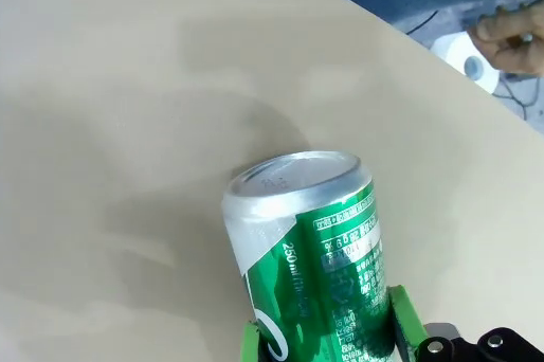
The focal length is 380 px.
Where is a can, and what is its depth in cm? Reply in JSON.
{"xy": [300, 212], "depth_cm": 10.6}
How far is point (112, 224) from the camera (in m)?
0.133
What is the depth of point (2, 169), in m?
0.113
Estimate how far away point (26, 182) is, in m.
0.118
